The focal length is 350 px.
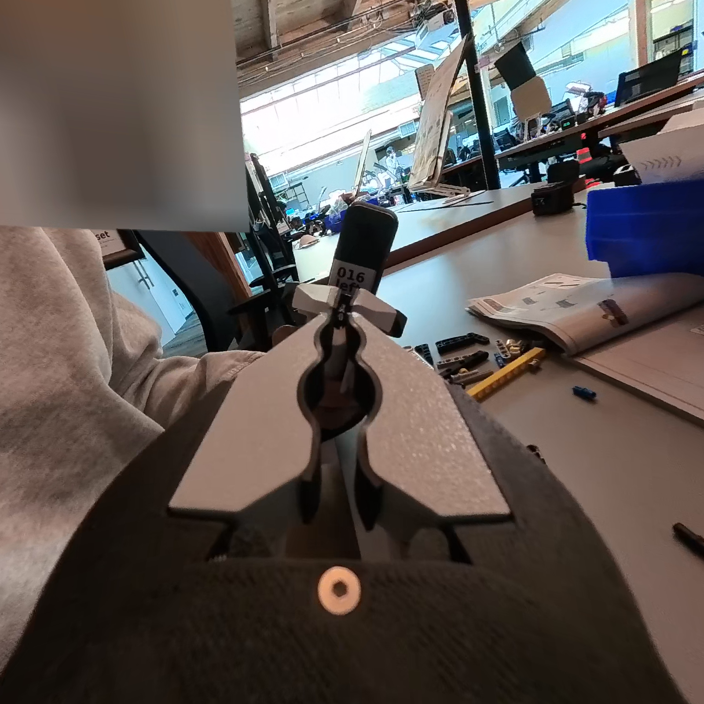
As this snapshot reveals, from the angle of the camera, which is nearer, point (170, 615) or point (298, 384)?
point (170, 615)

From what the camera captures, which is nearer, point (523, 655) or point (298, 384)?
point (523, 655)

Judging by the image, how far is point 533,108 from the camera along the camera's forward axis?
8.079 feet

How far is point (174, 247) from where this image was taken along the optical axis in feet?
3.949

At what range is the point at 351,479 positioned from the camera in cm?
25.8

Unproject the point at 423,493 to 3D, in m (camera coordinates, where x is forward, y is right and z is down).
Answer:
(0.068, 0.014, 0.026)

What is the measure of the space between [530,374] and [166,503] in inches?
11.57

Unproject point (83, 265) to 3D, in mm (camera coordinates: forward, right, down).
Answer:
(272, -212, -69)

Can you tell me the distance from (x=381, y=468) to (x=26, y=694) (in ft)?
0.189

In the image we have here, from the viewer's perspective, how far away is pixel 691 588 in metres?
0.143

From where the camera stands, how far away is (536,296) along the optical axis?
0.409 meters

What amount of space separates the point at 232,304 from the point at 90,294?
1.192 m

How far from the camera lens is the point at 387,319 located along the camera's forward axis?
0.201 m

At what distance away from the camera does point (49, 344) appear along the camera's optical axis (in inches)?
8.40

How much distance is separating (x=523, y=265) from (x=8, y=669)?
604 millimetres

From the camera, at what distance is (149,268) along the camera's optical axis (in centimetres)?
443.6

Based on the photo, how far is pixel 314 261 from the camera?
3.864 ft

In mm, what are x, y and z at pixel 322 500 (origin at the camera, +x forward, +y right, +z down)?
(252, -21, 104)

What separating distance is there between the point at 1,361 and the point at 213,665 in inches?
9.16

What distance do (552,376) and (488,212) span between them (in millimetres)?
727
